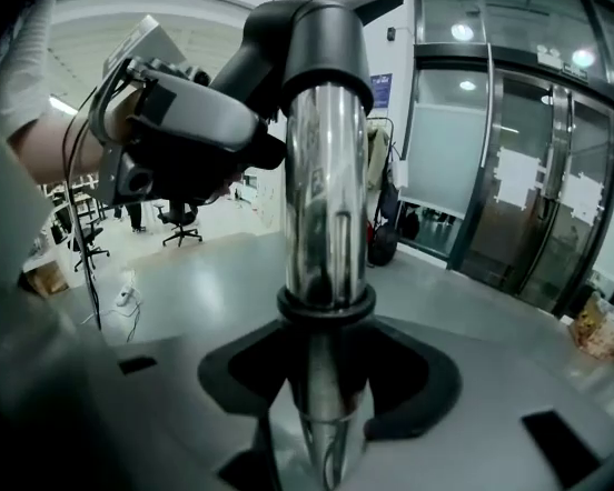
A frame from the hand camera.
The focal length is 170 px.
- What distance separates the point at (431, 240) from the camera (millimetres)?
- 1885mm.
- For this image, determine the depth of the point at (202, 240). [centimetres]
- The point at (202, 240) sits about 264.9cm away.
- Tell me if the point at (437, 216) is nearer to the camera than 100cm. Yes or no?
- No
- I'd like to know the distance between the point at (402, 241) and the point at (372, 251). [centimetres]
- It comes to 72.4cm.
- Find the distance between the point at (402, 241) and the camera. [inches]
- Roughly 84.8in.
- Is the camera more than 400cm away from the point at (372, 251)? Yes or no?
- No
